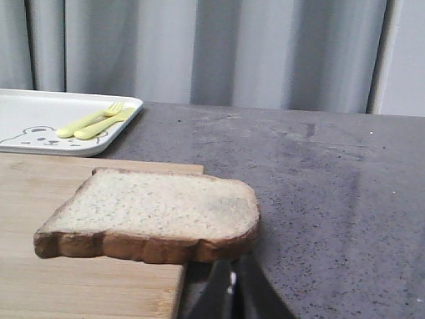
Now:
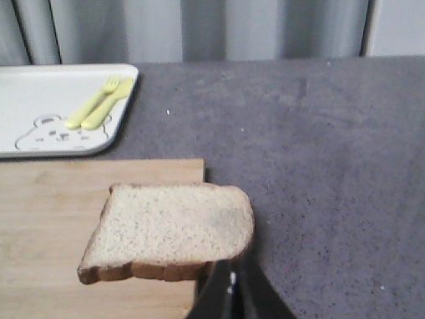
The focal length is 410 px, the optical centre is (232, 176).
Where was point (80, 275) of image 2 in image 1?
[37, 241]
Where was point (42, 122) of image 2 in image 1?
[32, 130]
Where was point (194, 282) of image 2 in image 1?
[180, 266]
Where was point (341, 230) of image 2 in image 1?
[361, 241]
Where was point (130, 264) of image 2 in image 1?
[103, 235]
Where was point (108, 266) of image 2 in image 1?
[75, 233]
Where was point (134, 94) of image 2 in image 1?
[135, 120]
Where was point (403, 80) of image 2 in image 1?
[415, 133]
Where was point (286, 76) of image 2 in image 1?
[294, 121]
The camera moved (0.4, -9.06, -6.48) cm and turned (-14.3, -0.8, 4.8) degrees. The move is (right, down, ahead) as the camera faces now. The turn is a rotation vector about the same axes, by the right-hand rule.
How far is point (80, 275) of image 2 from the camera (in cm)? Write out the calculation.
Same point in image 1: (37, 241)
Lens distortion: small
Without the rotation = (37, 241) rotated by (14.3, 0.8, -4.8) degrees = (48, 154)
Parallax in y = 154 − 275 = -121 px
Pixels from centre = 154 − 176 = -22 px
Depth = (focal length × move down − pixels from centre × move ahead) / parallax = (410 × (-9.06) − (-22) × (-6.48)) / (-121) = (-3714.6 − 142.56) / (-121) = -3857.16 / (-121) = 31.9 cm
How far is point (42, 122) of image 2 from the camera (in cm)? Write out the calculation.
Same point in image 1: (32, 130)
Lens distortion: small
Without the rotation = (32, 130) rotated by (14.3, 0.8, -4.8) degrees = (20, 40)
Parallax in y = 40 − 122 = -82 px
Pixels from centre = 40 − 176 = -136 px
Depth = (focal length × move down − pixels from centre × move ahead) / parallax = (410 × (-9.06) − (-136) × (-6.48)) / (-82) = (-3714.6 − 881.28) / (-82) = -4595.88 / (-82) = 56.0 cm
